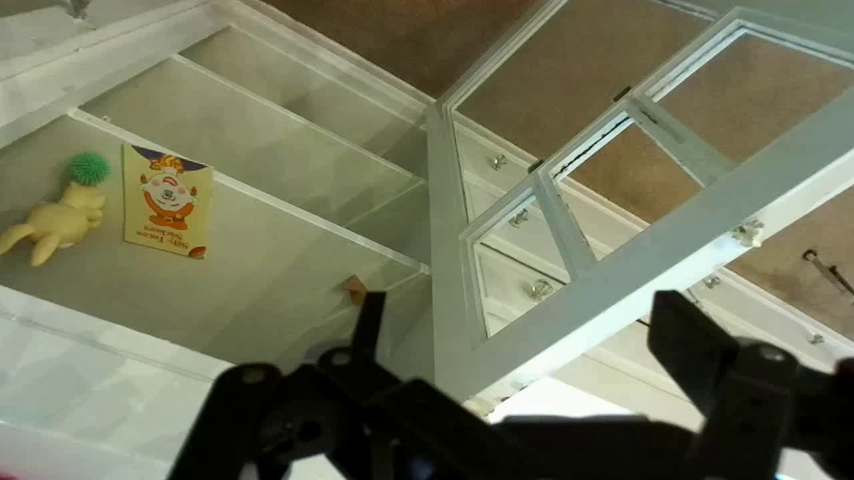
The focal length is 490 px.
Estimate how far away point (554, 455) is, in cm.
8.6
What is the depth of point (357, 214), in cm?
96.9
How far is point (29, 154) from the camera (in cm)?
59.2
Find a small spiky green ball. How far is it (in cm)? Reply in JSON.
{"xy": [90, 169], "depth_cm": 58.8}
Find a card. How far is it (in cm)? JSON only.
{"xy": [168, 201], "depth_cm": 63.2}
